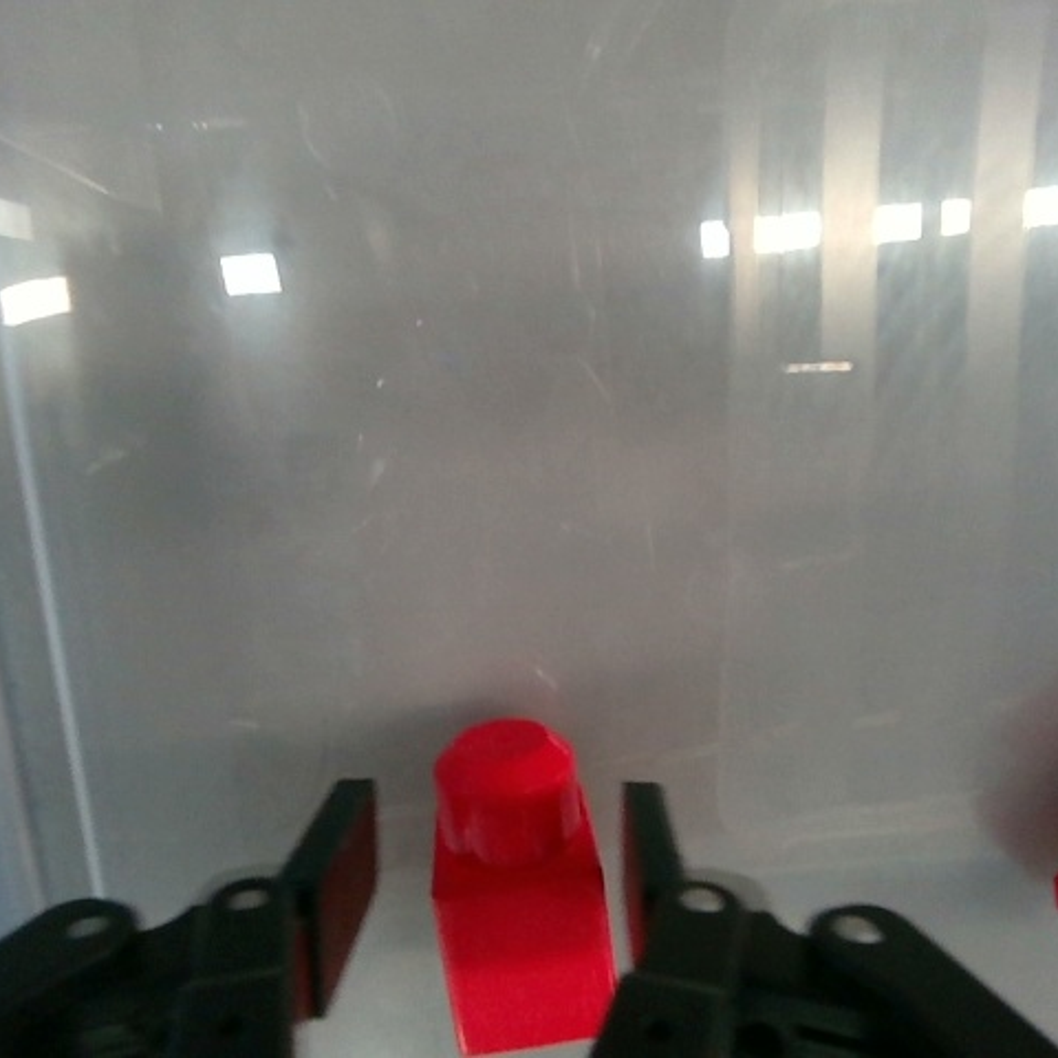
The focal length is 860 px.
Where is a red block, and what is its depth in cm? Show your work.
Position in the image: (514, 882)
Edges: (432, 897), (602, 870)
Size in pixels = √((602 − 432)² + (897 − 870)²) = 172 px
Physical size ≈ 3.0 cm
Depth = focal length × physical size ÷ size in pixels = 860 × 3.0 ÷ 172 = 15.0 cm
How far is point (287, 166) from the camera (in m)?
0.15
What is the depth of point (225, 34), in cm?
14.0
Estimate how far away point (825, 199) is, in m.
0.15
